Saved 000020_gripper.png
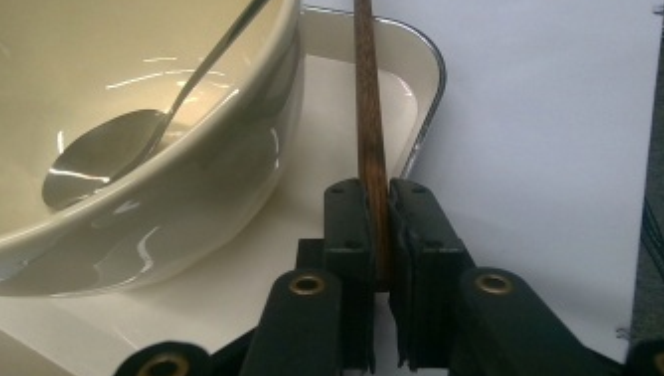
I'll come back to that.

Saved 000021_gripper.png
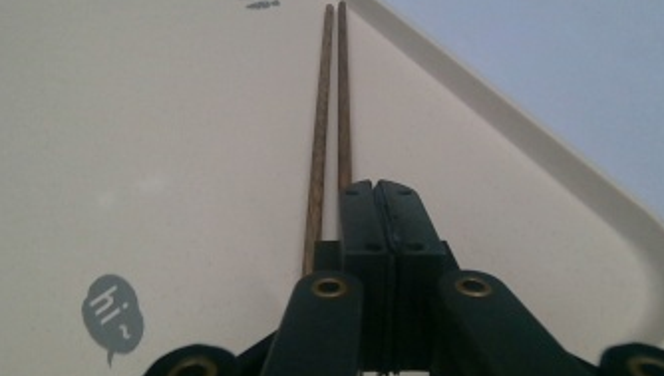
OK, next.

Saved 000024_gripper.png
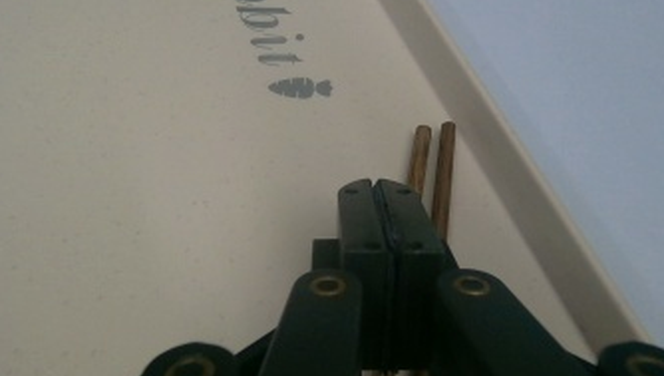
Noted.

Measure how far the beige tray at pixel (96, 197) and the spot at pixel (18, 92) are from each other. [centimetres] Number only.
4.8
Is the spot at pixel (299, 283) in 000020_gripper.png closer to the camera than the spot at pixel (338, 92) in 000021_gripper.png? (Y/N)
Y
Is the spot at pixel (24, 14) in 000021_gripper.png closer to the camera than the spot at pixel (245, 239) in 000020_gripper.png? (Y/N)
N
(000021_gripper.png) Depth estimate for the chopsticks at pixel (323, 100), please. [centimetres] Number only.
21.2
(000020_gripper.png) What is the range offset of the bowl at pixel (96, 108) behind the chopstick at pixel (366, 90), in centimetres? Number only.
2.8
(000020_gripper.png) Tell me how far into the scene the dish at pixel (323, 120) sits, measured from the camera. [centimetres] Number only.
15.8
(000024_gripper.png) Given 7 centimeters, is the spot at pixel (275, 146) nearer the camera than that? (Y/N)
N
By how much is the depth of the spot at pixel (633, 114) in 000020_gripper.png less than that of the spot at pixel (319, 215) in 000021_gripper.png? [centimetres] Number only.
3.4
